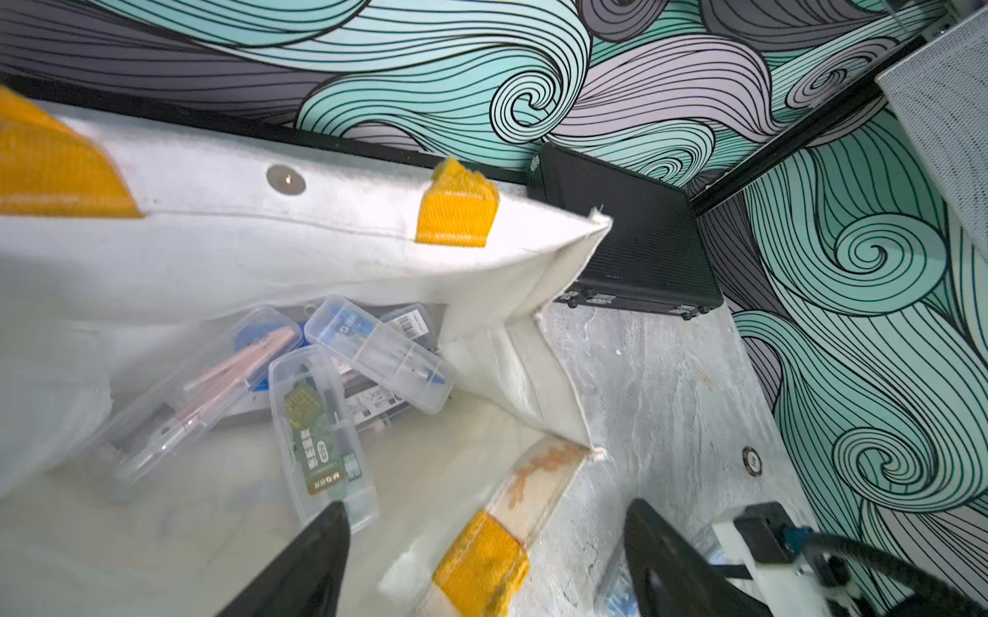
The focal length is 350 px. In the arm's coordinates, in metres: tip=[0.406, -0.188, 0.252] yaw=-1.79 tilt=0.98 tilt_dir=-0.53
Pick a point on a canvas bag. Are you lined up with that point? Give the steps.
Canvas bag: at (118, 290)
Spot straight below the gripper: (387, 499)
Error right in the picture ≈ -0.132 m
Error up in the picture ≈ 0.075 m
Picture right, in the arm's axes = (cos(yaw), sin(yaw)) = (cos(-1.79), sin(-1.79)) = (-0.217, -0.976)
Picture up, in the arm's axes = (-sin(yaw), cos(yaw)) = (0.976, -0.217)
Move = error right · picture right + error up · picture up = -0.132 · (-0.217, -0.976) + 0.075 · (0.976, -0.217) = (0.102, 0.113) m
Goal = tip + move = (0.406, -0.188) + (0.102, 0.113) = (0.508, -0.075) m
Length of the move = √(0.102² + 0.113²) = 0.152 m
Lined up (within 0.02 m)? 0.152 ≥ 0.02, so no
